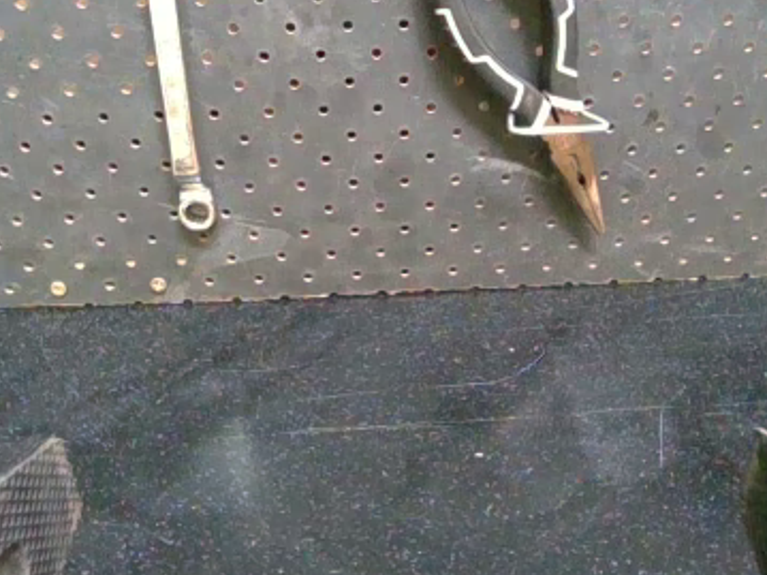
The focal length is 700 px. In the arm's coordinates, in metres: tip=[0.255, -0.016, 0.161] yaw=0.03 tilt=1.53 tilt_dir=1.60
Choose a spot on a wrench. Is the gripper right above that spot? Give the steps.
Wrench: at (167, 26)
Spot straight below the gripper: below the image
Error right in the image ≈ -0.115 m
Error up in the image ≈ 0.240 m
Image right, in the arm's axes = (cos(yaw), sin(yaw)) = (cos(0.03), sin(0.03)) = (1.000, 0.030)
Image up, in the arm's axes = (-sin(yaw), cos(yaw)) = (-0.030, 1.000)
Move = error right * image right + error up * image up = -0.115 * (1.000, 0.030) + 0.240 * (-0.030, 1.000) = (-0.122, 0.237) m
Goal = tip + move = (0.255, -0.016) + (-0.122, 0.237) = (0.133, 0.221) m
Distance to move = sqrt((-0.122)^2 + 0.237^2) = 0.267 m
Lined up (within 0.02 m)? 0.267 >= 0.02, so no
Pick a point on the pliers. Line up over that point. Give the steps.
Pliers: at (571, 157)
Spot straight below the gripper: below the image
Error right in the image ≈ 0.076 m
Error up in the image ≈ 0.257 m
Image right, in the arm's axes = (cos(yaw), sin(yaw)) = (cos(0.03), sin(0.03)) = (1.000, 0.030)
Image up, in the arm's axes = (-sin(yaw), cos(yaw)) = (-0.030, 1.000)
Move = error right * image right + error up * image up = 0.076 * (1.000, 0.030) + 0.257 * (-0.030, 1.000) = (0.068, 0.259) m
Goal = tip + move = (0.255, -0.016) + (0.068, 0.259) = (0.323, 0.243) m
Distance to move = sqrt(0.068^2 + 0.259^2) = 0.268 m
Lined up before the move (within 0.02 m)? 0.268 >= 0.02, so no
